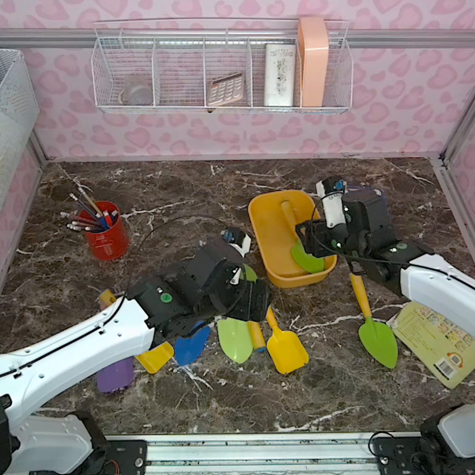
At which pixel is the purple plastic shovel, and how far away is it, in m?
(121, 374), 0.846 m
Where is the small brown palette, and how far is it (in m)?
(226, 89), 0.961 m
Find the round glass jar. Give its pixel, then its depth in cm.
(137, 95), 94.4 cm
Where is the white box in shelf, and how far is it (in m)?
(279, 58), 0.936 m
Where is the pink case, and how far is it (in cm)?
(313, 30), 83.9 cm
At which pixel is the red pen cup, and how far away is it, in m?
(109, 244), 0.965 m
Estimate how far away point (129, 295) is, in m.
0.55
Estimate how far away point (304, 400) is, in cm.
81.9
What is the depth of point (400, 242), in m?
0.66
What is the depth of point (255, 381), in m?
0.84
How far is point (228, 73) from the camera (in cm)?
102.4
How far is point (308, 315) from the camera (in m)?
0.93
